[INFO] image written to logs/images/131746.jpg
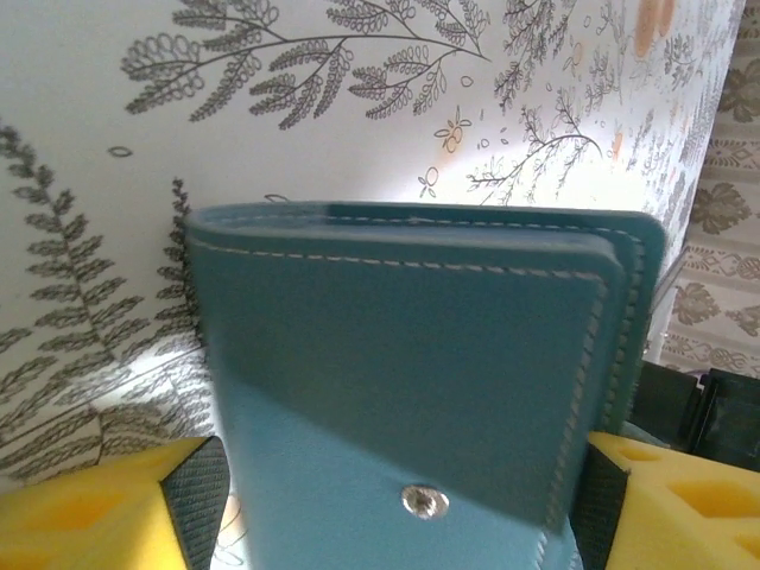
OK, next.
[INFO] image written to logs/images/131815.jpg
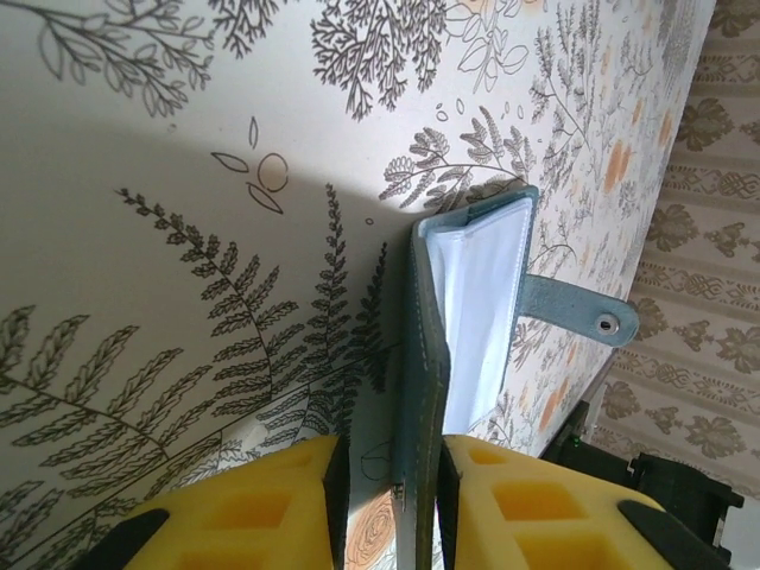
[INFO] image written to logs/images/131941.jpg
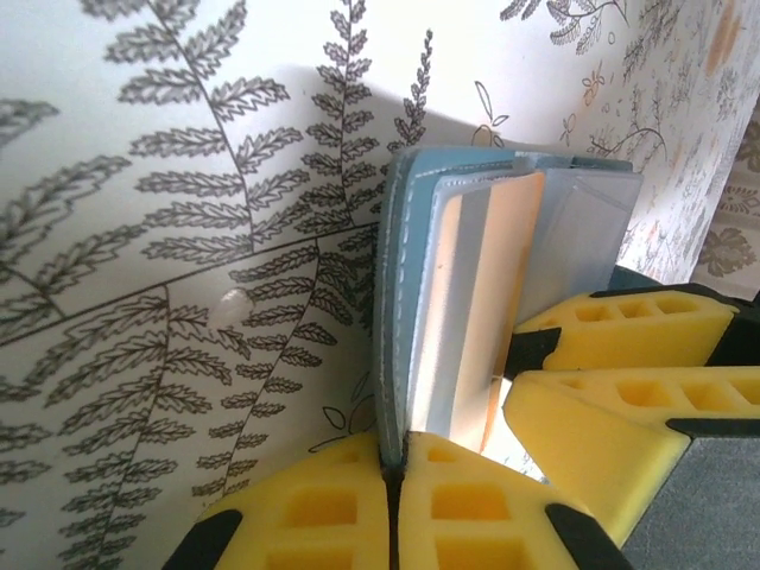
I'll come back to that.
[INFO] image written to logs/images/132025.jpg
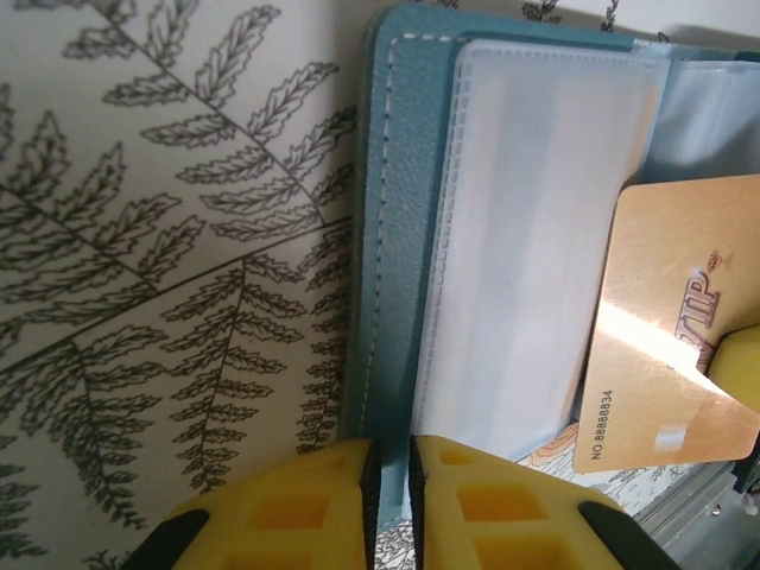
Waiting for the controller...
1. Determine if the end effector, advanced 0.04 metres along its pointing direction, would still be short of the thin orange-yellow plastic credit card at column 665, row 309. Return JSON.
{"estimate": false}
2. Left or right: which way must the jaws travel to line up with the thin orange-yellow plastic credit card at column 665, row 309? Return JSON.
{"estimate": "right"}
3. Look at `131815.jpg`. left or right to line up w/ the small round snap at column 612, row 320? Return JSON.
{"estimate": "right"}
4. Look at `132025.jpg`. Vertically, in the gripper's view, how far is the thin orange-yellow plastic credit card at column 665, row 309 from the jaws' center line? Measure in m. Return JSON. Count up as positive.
{"up_m": 0.018}
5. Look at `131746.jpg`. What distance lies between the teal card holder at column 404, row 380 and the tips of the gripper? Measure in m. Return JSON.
{"estimate_m": 0.024}
